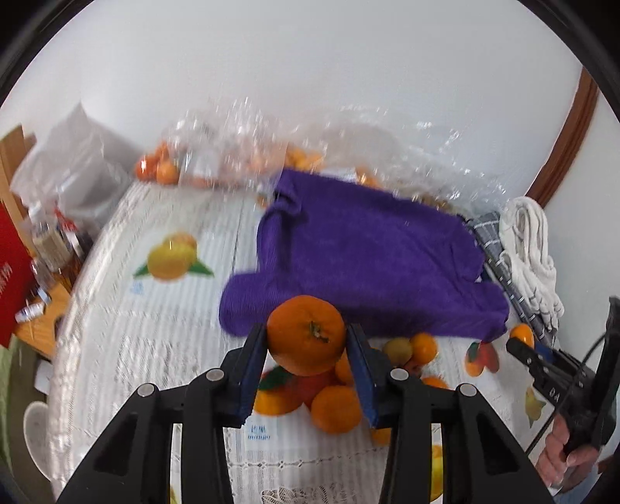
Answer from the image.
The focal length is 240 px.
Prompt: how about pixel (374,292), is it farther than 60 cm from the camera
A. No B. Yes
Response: A

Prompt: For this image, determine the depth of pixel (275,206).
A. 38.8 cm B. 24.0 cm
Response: B

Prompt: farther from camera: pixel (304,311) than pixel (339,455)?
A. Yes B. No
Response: B

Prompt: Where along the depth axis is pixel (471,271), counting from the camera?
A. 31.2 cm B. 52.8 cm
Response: A

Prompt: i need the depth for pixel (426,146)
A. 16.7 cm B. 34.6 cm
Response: B

